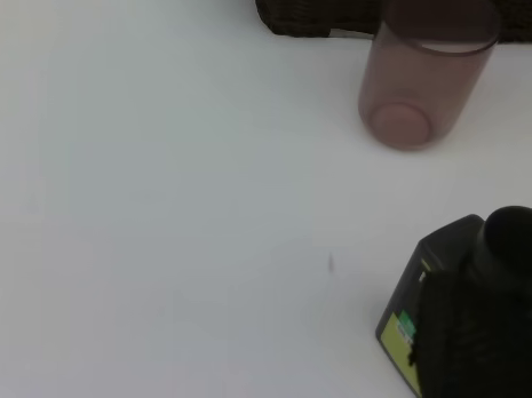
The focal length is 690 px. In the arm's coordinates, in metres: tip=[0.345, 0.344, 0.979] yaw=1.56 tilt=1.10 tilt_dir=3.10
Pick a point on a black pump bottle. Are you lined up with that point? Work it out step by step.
Black pump bottle: at (450, 246)
Spot straight below the gripper: below the picture
Error right in the picture ≈ 0.126 m
Error up in the picture ≈ 0.096 m
Picture right, in the arm's axes = (cos(yaw), sin(yaw)) = (cos(1.56), sin(1.56)) = (0.011, 1.000)
Picture up, in the arm's axes = (-sin(yaw), cos(yaw)) = (-1.000, 0.011)
Move = error right · picture right + error up · picture up = 0.126 · (0.011, 1.000) + 0.096 · (-1.000, 0.011) = (-0.095, 0.127) m
Target = tip + move = (0.345, 0.344) + (-0.095, 0.127) = (0.250, 0.471) m
Distance to move = √((-0.095)² + 0.127²) = 0.159 m
Lined up (within 0.02 m)? 0.159 ≥ 0.02, so no
